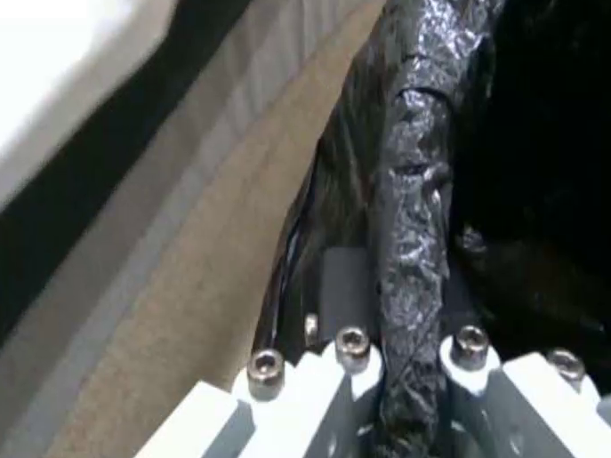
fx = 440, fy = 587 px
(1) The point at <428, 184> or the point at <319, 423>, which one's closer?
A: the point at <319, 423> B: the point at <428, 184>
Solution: A
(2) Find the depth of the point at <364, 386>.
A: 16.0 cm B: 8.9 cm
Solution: B
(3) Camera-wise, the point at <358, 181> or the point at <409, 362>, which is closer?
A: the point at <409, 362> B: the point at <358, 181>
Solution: A
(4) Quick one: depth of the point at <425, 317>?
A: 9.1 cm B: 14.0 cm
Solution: A
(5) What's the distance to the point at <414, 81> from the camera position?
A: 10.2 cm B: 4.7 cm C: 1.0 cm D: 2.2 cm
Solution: A
